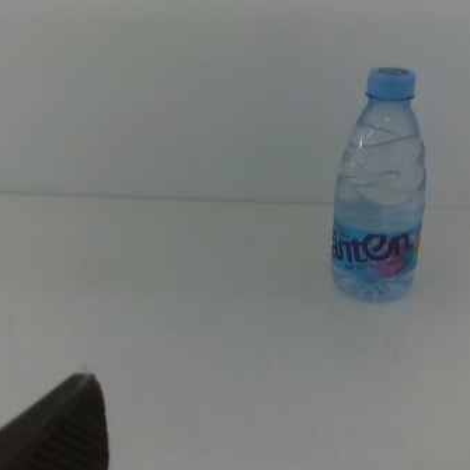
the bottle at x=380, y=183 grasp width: 6.0 cm.
